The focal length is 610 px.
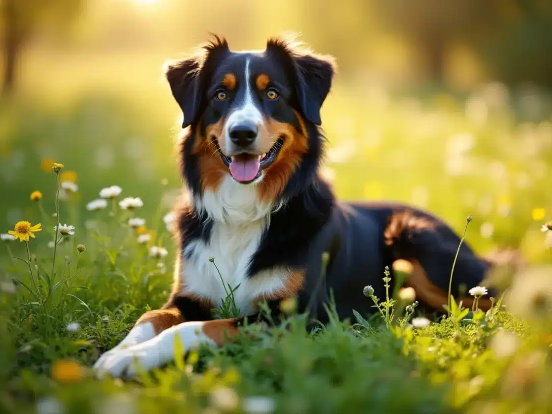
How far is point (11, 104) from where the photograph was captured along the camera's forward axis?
12.0 meters

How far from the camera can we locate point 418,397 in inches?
93.2

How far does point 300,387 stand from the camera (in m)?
2.45

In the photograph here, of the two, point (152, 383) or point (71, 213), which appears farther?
point (71, 213)

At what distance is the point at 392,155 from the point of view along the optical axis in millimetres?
10065

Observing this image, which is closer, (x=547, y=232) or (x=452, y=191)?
(x=547, y=232)

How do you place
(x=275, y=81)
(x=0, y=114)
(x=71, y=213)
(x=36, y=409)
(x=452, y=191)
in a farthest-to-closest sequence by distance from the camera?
(x=0, y=114), (x=452, y=191), (x=71, y=213), (x=275, y=81), (x=36, y=409)

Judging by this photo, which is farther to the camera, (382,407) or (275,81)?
(275,81)

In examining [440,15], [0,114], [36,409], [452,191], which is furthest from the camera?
[440,15]

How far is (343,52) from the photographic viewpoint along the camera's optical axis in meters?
21.3

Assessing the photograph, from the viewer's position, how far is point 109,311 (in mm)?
3908

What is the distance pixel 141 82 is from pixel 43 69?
7.84 feet

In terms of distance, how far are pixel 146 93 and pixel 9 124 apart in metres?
3.72

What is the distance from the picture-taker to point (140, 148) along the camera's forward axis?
9.93 meters

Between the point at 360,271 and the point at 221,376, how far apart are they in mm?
1858

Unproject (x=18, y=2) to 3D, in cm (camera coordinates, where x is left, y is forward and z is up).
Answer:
(492, 1176, 390)

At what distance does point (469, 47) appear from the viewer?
782 inches

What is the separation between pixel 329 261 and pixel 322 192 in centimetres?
48

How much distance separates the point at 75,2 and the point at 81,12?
258 mm

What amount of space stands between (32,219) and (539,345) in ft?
16.7

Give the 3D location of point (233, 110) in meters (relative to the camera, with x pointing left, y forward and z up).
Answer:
(0.27, 3.91, 0.62)

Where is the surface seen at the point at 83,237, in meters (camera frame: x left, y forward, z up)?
(1.94, 6.21, -0.31)

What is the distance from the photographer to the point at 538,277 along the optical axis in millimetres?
2898
